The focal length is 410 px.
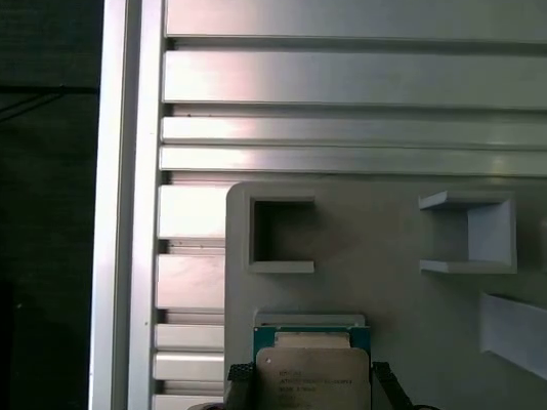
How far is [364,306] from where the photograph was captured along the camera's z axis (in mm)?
221

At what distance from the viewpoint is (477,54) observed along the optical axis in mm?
238

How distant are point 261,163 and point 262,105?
0.113ft

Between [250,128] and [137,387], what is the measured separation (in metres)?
0.16

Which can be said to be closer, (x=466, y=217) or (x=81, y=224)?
(x=466, y=217)

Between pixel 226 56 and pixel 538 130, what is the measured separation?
0.614ft

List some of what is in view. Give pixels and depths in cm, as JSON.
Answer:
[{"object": "cpu", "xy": [311, 402], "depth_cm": 14.7}, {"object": "slatted metal table", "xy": [371, 78], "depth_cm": 23.8}, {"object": "walled bracket", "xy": [470, 233], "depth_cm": 21.9}, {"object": "grey fixture tray", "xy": [391, 310], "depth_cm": 22.0}]

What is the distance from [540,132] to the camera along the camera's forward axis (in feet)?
0.76

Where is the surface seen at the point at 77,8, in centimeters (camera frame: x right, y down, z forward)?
(-54.6, -54.7, 116.2)

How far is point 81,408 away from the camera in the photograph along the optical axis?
3.435 ft

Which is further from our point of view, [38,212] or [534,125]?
[38,212]

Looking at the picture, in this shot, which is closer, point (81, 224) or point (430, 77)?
point (430, 77)

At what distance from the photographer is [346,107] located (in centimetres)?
23.9

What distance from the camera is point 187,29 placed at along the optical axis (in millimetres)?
246

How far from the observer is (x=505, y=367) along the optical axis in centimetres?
21.5

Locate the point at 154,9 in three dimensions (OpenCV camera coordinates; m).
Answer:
(-0.071, -0.116, 0.247)

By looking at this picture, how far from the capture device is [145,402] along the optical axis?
8.99 inches

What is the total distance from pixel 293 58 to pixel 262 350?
0.551ft
